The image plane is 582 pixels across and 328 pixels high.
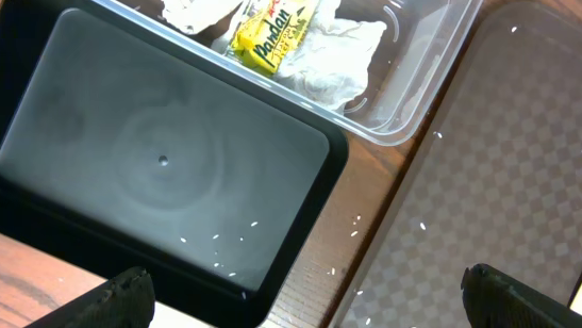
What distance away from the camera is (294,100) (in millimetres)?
201

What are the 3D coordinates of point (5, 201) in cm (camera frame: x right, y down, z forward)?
(-23.9, 3.2, 29.8)

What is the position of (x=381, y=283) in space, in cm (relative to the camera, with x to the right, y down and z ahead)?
(8.5, 11.2, 31.9)

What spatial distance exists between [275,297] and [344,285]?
0.072 meters

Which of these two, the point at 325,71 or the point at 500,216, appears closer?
the point at 325,71

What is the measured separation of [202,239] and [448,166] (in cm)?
23.1

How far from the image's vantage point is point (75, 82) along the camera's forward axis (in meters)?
0.295

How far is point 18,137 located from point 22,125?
1.2cm

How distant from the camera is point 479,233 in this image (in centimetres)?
31.6

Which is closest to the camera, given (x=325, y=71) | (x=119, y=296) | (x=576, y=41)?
(x=119, y=296)

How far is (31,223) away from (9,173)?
0.049m

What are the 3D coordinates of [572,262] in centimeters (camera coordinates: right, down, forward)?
(27.3, 9.5, 32.0)

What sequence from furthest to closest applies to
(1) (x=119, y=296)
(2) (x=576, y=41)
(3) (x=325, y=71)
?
(2) (x=576, y=41) > (3) (x=325, y=71) > (1) (x=119, y=296)

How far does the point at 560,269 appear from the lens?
321mm

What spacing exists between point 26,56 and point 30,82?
0.072 feet

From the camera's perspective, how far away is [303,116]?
11.76 inches

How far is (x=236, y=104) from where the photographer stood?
0.299 m

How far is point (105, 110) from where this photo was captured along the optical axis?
298 mm

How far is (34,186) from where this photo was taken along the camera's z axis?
11.94 inches

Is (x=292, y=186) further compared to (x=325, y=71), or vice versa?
(x=292, y=186)

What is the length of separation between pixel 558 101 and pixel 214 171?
0.319 metres

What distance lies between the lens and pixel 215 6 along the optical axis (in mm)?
265
